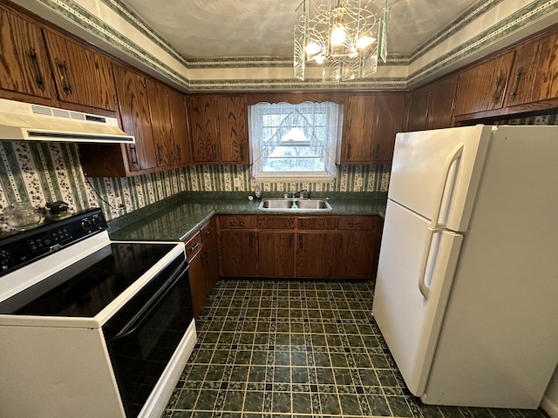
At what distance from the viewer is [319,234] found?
8.53ft

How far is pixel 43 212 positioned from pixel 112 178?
25.7 inches

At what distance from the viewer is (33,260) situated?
1.17 metres

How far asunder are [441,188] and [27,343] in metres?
2.01

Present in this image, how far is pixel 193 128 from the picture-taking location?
271 cm

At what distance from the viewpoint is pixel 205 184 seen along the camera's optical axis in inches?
123

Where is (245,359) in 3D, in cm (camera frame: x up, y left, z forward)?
(-118, 26, 179)

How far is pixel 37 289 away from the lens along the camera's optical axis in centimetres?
113

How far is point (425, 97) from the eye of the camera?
89.2 inches

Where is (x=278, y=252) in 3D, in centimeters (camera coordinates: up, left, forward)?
(-51, 1, 268)

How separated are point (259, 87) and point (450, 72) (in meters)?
1.78

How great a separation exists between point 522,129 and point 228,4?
1833mm

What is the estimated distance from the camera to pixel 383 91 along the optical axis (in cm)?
254

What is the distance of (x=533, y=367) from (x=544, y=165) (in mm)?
1197

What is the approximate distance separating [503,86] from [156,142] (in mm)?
2639

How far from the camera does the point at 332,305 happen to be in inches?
94.1

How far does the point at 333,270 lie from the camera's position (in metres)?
2.71

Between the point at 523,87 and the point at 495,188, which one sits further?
the point at 523,87

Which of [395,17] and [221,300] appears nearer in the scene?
[395,17]

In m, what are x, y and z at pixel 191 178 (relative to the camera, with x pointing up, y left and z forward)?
(0.42, 1.19, 3.10)

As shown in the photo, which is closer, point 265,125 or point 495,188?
point 495,188

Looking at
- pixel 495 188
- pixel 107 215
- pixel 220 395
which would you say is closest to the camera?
pixel 495 188

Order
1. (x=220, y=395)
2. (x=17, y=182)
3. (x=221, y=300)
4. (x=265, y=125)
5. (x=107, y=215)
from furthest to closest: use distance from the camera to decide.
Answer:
(x=265, y=125), (x=221, y=300), (x=107, y=215), (x=220, y=395), (x=17, y=182)
